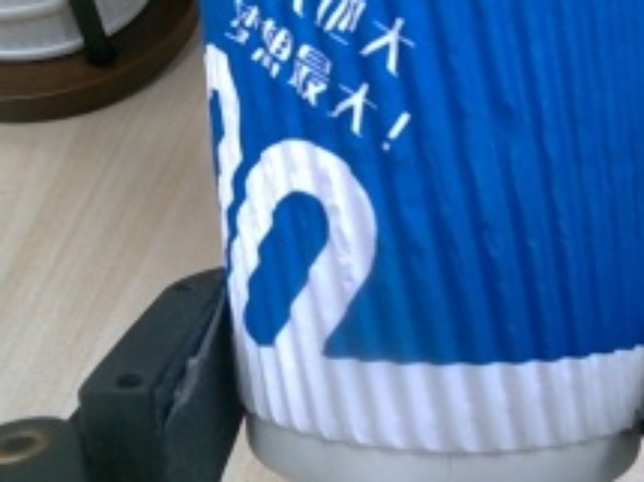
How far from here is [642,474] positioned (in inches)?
6.11

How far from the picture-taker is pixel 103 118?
0.653 feet

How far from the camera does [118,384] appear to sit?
2.57 inches

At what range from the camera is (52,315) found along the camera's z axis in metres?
0.17

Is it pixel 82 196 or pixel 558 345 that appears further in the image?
pixel 82 196

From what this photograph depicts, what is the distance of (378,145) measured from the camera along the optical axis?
5.8cm

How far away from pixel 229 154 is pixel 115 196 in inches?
5.01

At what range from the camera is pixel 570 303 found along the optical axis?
0.198ft

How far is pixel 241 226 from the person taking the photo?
0.07m

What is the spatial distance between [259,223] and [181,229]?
0.396ft

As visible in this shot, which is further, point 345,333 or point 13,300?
point 13,300

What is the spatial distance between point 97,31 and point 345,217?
0.15 metres

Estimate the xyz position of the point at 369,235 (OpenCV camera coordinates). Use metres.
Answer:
(0.005, -0.001, 0.060)

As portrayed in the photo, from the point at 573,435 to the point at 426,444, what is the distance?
0.049ft

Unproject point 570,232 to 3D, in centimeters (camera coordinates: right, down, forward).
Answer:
(2.3, -0.1, 5.8)

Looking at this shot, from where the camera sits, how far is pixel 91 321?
0.548 feet

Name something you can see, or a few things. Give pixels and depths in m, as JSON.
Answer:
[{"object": "cup", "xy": [444, 181], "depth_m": 0.058}, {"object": "round dark wooden holder", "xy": [25, 76], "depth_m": 0.191}]
